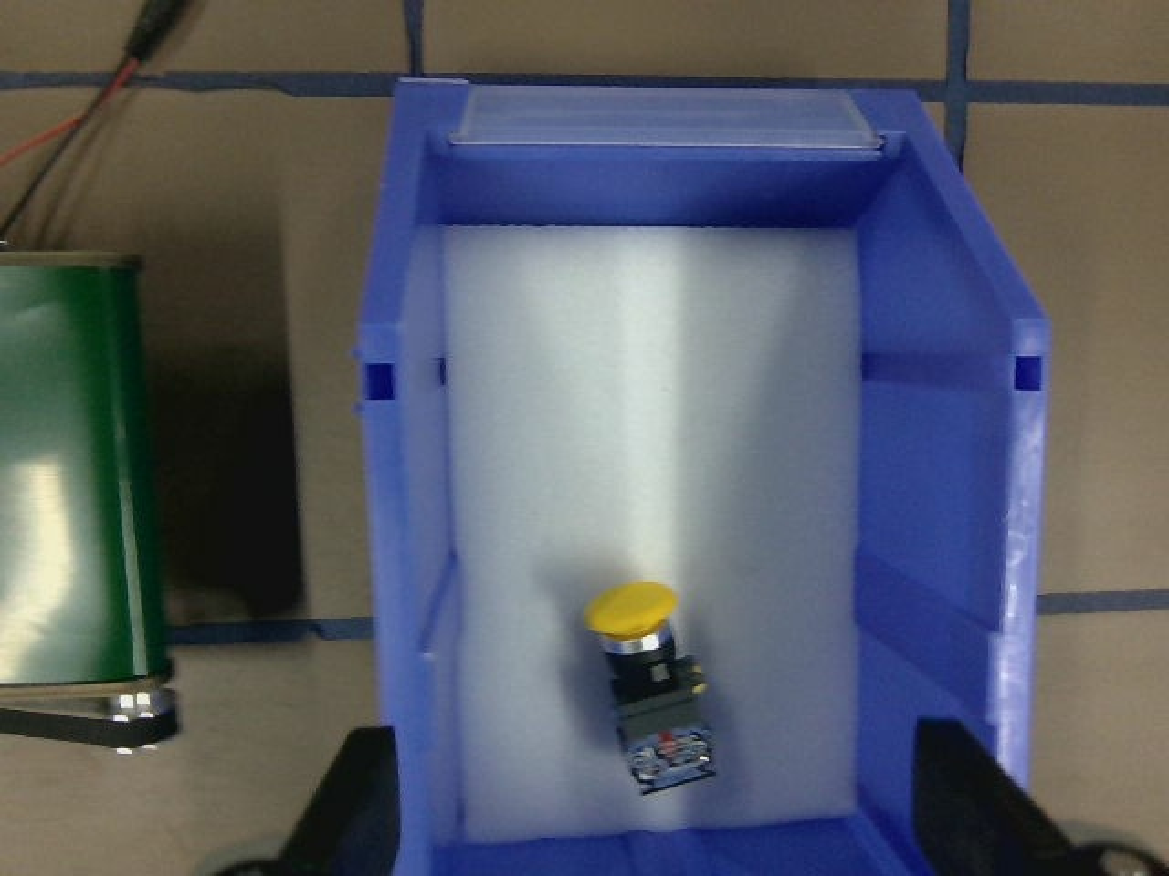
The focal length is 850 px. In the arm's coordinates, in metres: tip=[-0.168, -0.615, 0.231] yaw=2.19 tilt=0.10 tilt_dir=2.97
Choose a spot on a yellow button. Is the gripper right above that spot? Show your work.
Yellow button: at (631, 610)
Going straight down, the gripper lands at: (584, 556)
Offset right in the image ≈ 0.017 m
Offset up in the image ≈ -0.018 m
Image right, in the arm's axes = (cos(yaw), sin(yaw)) = (cos(2.19), sin(2.19)) = (-0.580, 0.814)
Image up, in the arm's axes = (-sin(yaw), cos(yaw)) = (-0.814, -0.580)
Move = offset right · image right + offset up · image up = 0.017 · (-0.580, 0.814) + (-0.018) · (-0.814, -0.580) = (0.005, 0.024) m
New position = tip + move = (-0.168, -0.615) + (0.005, 0.024) = (-0.163, -0.591) m
Length of the move = √(0.005² + 0.024²) = 0.025 m
Lined up (within 0.02 m)? 0.025 ≥ 0.02, so no
